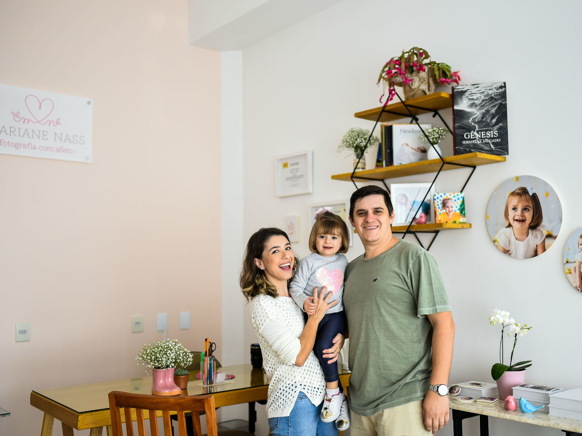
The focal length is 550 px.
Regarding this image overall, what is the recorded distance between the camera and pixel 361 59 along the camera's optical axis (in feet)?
10.8

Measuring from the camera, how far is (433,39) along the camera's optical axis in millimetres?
2876

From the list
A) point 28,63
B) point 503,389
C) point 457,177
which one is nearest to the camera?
point 503,389

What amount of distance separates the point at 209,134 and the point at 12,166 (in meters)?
1.35

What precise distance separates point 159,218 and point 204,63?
122 centimetres

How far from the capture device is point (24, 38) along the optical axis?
11.0ft

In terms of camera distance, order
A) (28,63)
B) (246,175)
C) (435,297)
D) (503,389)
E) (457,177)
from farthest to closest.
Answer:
1. (246,175)
2. (28,63)
3. (457,177)
4. (503,389)
5. (435,297)

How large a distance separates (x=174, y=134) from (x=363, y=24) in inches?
60.3

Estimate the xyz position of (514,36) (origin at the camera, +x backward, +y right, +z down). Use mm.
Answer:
(-2525, 1032, -840)

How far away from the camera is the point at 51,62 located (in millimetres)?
3457

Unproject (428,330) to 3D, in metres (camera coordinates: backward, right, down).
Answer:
(-2.00, 0.50, 0.41)

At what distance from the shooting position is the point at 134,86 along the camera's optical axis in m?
3.78

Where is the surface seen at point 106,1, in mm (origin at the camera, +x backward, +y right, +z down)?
(-3687, -1218, -1436)

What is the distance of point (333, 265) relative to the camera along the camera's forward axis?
2.26 metres

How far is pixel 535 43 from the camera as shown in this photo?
245 centimetres

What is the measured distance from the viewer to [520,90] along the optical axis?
248 cm

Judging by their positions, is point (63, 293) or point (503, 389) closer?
point (503, 389)

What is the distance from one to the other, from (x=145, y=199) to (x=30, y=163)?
0.74 m

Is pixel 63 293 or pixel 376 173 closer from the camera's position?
pixel 376 173

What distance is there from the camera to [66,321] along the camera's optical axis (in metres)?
3.41

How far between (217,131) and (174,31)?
768mm

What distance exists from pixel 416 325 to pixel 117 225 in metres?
2.34
